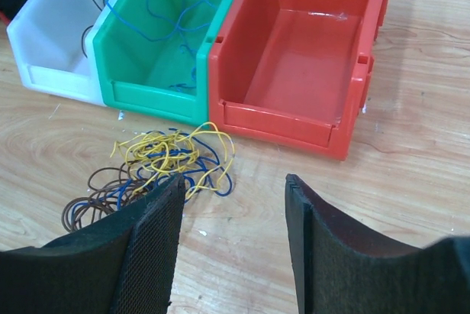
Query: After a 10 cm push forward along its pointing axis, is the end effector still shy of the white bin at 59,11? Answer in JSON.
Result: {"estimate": true}
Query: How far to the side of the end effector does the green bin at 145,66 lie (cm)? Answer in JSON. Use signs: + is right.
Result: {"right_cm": -10.9}
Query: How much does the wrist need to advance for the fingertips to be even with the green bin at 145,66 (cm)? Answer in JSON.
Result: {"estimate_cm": 21.4}
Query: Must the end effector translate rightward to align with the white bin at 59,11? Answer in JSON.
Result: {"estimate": false}
